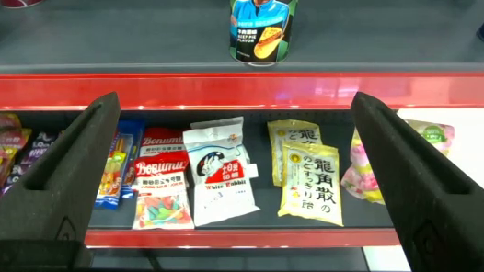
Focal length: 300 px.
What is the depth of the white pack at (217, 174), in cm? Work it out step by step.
Physical size ≈ 21.0 cm
Opposite edges: (208, 128), (227, 218)
Size in the image = √((227 - 208)² + (218 - 128)²) = 92 px
Distance = focal length × physical size / size in the image = 300 × 21.0 / 92 = 68.5 cm
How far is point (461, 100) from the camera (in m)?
0.33
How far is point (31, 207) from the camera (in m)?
0.07
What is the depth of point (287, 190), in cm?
66.5
